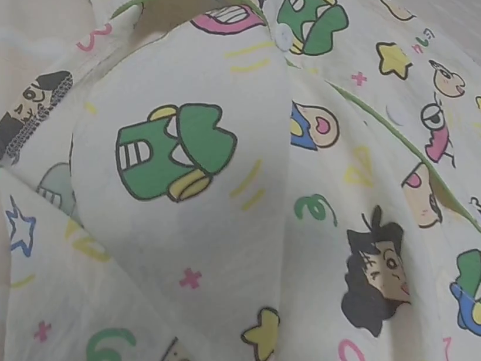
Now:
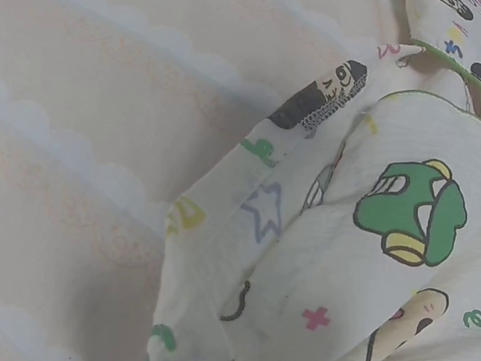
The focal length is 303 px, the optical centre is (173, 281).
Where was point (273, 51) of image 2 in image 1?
out of view
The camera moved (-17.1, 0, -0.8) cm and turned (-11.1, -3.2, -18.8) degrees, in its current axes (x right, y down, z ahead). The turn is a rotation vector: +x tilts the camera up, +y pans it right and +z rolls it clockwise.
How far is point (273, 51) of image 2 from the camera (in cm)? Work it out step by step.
Match in image 1: out of view, so can't triangulate
Estimated depth ≈ 13.0 cm
